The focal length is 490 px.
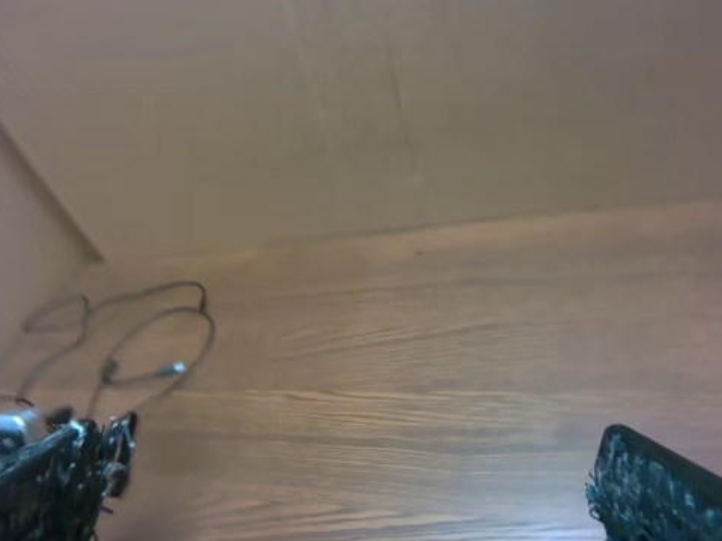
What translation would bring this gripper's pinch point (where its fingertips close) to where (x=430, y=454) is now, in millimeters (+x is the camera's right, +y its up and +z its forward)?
(87, -195, 512)

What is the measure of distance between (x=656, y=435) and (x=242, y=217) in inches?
32.15

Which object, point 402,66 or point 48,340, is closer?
point 402,66

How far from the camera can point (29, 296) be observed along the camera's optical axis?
3.599 ft

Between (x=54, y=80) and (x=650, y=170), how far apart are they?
1.067m

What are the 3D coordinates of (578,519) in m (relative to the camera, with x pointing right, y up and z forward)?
(0.228, -0.261, 0.509)

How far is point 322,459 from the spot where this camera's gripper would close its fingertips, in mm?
593

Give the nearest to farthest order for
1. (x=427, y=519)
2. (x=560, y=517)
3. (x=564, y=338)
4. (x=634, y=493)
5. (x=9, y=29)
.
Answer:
(x=634, y=493), (x=560, y=517), (x=427, y=519), (x=564, y=338), (x=9, y=29)

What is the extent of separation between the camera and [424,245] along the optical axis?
2.998 ft

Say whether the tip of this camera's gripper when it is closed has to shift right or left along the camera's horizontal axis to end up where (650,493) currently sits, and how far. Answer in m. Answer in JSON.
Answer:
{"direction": "right", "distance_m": 0.047}

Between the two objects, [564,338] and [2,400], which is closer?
[564,338]

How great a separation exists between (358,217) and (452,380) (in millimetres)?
414

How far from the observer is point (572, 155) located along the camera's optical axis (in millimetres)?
802

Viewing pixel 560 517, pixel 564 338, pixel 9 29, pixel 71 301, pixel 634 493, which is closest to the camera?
pixel 634 493

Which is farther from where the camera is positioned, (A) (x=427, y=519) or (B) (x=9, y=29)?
(B) (x=9, y=29)

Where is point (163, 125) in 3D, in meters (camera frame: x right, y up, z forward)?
(-0.375, 0.276, 0.921)

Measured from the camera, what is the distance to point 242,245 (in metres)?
1.094

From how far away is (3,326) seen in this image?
3.402 feet

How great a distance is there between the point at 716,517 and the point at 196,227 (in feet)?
3.629

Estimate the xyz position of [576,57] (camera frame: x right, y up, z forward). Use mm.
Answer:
(313, 308, 700)

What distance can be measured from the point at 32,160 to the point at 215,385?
68.5cm

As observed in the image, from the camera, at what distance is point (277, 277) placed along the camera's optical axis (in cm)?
97.0

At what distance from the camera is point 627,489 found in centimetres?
8.4

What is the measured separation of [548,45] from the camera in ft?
2.284

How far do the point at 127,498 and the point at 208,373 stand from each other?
0.708ft

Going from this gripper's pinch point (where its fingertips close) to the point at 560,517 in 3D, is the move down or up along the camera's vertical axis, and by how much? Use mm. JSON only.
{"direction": "down", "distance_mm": 228}

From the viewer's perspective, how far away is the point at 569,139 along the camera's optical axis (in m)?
0.783
